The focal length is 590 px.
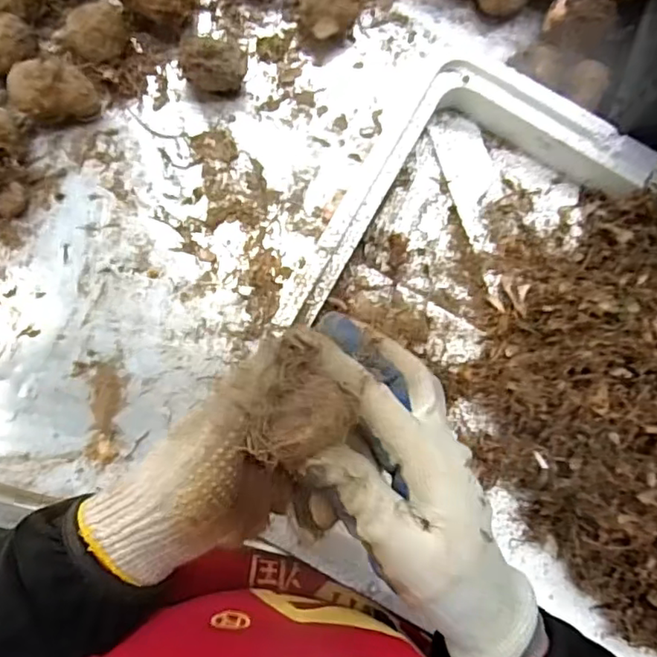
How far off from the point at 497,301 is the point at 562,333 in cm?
5.8

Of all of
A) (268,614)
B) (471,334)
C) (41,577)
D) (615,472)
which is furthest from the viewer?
(471,334)

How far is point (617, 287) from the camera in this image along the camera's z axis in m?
0.43

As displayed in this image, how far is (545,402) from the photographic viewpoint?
42.7 cm

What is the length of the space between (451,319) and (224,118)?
24.2 cm

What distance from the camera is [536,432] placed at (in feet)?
1.42

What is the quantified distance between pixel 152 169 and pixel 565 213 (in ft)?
1.09

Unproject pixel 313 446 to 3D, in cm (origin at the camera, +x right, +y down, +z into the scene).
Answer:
(-0.7, 5.1, 25.3)

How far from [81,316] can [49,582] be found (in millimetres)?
240

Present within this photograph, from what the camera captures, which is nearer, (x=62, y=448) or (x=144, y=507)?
(x=144, y=507)

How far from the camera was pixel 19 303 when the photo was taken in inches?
17.69

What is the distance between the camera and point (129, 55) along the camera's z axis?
18.60 inches

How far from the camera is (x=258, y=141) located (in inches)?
18.91

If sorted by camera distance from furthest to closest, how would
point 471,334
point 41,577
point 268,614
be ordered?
1. point 471,334
2. point 268,614
3. point 41,577

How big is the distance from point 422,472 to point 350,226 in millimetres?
208

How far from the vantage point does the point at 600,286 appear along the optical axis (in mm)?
427

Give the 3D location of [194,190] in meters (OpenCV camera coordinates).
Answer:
(-0.109, -0.111, 0.471)

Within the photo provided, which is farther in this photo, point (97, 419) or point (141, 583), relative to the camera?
point (97, 419)

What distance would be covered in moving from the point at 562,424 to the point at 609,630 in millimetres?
157

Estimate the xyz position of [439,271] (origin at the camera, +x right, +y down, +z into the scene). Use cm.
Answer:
(8.5, -4.4, 46.8)

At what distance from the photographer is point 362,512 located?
263 mm

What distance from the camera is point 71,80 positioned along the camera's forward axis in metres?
0.43

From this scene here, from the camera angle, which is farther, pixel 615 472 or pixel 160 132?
pixel 160 132
